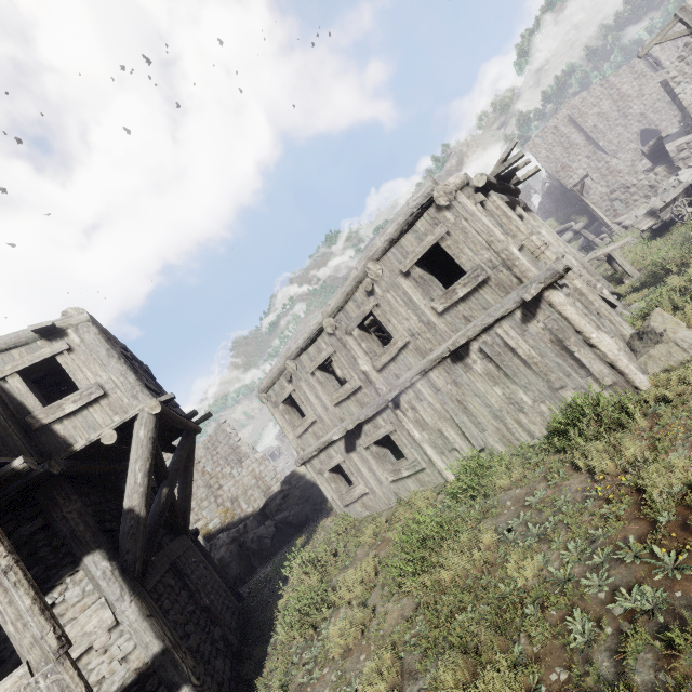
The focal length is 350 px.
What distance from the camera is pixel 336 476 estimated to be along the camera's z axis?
1160cm

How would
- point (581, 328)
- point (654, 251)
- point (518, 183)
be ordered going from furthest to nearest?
point (654, 251), point (518, 183), point (581, 328)

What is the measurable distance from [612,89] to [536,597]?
53.0m

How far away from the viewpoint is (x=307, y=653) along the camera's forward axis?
21.2ft

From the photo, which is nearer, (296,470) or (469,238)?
(469,238)

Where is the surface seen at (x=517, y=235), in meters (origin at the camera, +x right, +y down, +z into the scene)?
(3.99, -2.58, 8.05)

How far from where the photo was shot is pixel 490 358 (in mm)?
7469

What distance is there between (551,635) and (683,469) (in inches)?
102

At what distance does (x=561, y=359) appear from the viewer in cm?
673

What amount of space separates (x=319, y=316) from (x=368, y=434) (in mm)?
3711

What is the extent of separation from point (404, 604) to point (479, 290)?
235 inches

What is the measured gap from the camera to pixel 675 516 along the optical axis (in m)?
3.73

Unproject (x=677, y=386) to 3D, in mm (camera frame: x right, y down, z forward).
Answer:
(5384, 659, 5621)

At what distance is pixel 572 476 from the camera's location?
5.56 m

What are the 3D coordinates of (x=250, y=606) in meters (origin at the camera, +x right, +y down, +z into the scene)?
(-3.16, 8.58, 11.41)

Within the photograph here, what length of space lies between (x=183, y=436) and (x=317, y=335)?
18.2ft

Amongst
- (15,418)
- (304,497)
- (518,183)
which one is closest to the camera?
(15,418)

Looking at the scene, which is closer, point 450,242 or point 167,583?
point 450,242

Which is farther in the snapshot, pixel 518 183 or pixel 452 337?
pixel 518 183

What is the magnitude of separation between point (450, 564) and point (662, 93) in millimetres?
52717

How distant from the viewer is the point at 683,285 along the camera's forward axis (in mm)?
8984

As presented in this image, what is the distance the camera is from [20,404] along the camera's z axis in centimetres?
705

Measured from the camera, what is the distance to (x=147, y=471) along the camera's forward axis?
714 cm
